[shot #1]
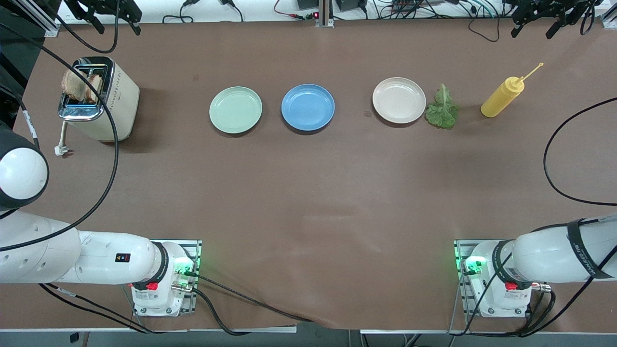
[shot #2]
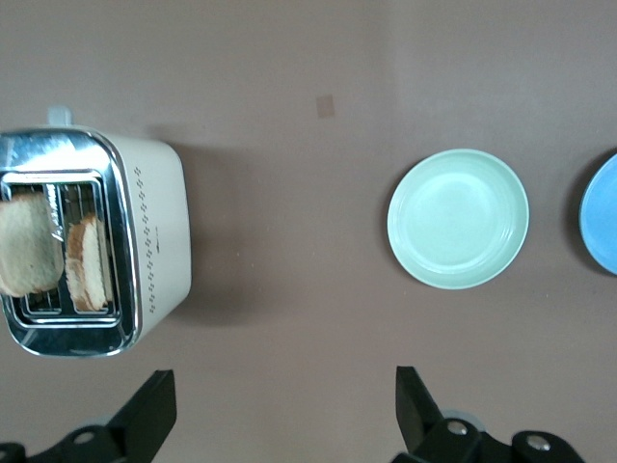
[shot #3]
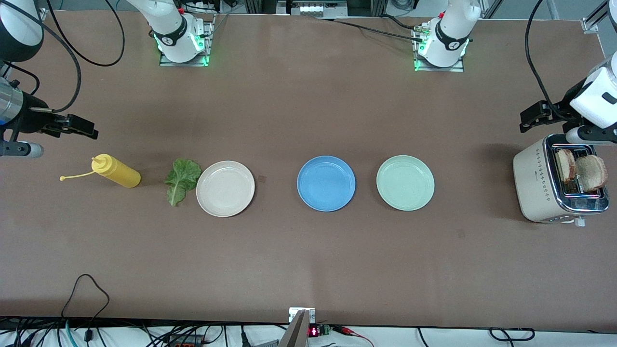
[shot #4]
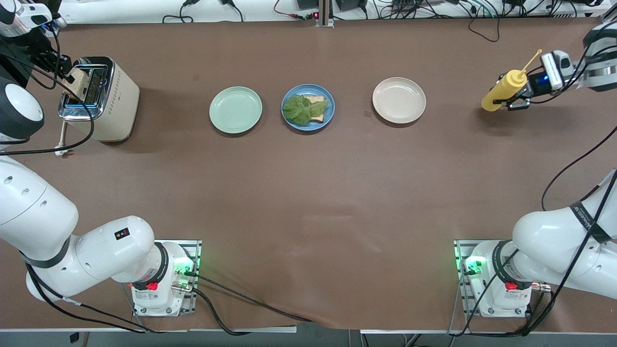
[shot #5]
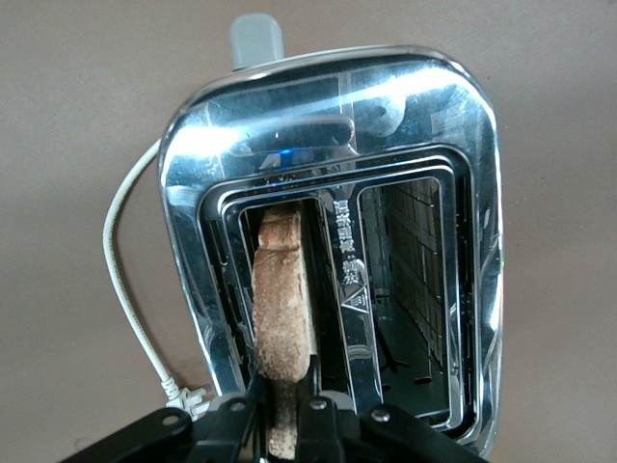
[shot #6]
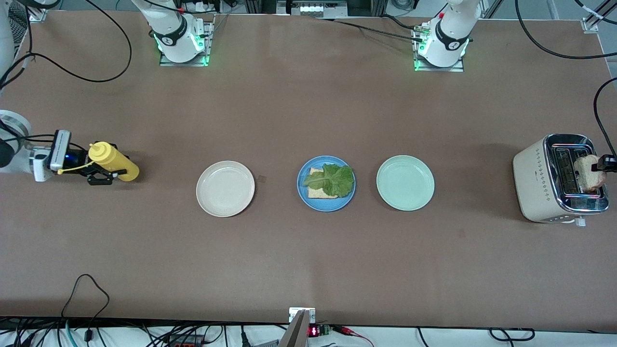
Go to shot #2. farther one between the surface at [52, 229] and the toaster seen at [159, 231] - The toaster seen at [159, 231].
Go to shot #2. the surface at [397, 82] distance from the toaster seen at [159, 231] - 374 mm.
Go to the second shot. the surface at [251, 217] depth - 558 mm.
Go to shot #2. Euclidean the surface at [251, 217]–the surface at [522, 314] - 439 mm.
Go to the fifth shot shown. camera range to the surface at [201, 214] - 156 mm.
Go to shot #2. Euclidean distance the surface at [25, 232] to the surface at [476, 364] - 624 mm.
